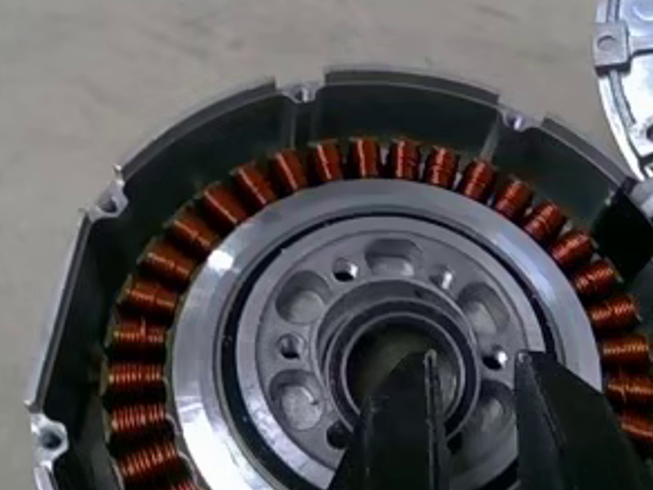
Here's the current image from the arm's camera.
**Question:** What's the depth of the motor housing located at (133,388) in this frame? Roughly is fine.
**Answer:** 0.10 m

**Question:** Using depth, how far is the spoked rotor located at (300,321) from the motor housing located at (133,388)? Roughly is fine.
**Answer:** 0.02 m

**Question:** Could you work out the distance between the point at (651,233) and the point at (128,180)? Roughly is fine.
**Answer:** 0.06 m

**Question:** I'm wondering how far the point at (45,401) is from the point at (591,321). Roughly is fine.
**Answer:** 0.06 m

